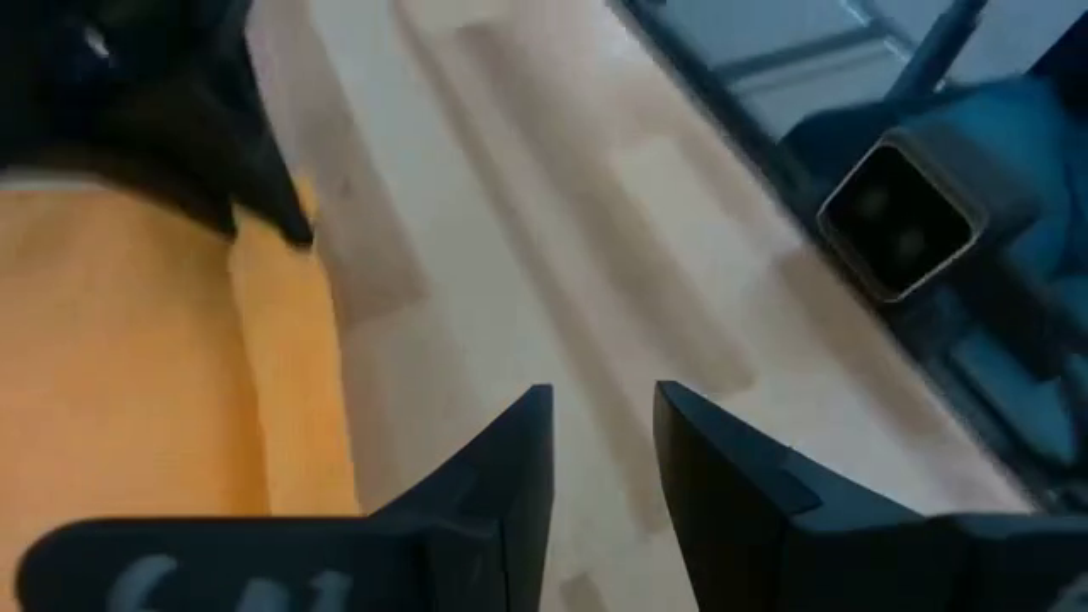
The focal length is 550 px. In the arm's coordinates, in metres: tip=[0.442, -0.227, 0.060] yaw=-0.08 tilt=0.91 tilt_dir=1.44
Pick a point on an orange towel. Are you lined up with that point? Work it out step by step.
Orange towel: pixel (153, 374)
Spot straight below the gripper: (573, 488)
Offset right in the image ≈ -0.125 m
Offset up in the image ≈ 0.029 m
Image right, in the arm's axes = (cos(yaw), sin(yaw)) = (cos(-0.08), sin(-0.08)) = (0.997, -0.080)
Image up, in the arm's axes = (-sin(yaw), cos(yaw)) = (0.080, 0.997)
Move = offset right · image right + offset up · image up = -0.125 · (0.997, -0.080) + 0.029 · (0.080, 0.997) = (-0.122, 0.039) m
Goal = tip + move = (0.442, -0.227) + (-0.122, 0.039) = (0.320, -0.188) m
Length of the move = √((-0.122)² + 0.039²) = 0.128 m
Lined up (within 0.02 m)? 0.128 ≥ 0.02, so no
